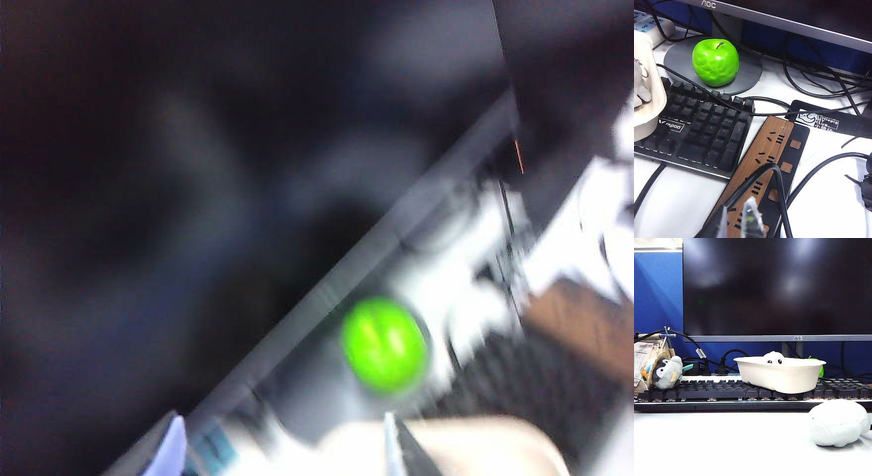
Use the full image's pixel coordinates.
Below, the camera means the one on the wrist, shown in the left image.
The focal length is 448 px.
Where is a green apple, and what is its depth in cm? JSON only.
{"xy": [385, 345], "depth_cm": 43.9}
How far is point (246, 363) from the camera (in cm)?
39.1
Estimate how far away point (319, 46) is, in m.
0.342
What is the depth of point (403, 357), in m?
0.430
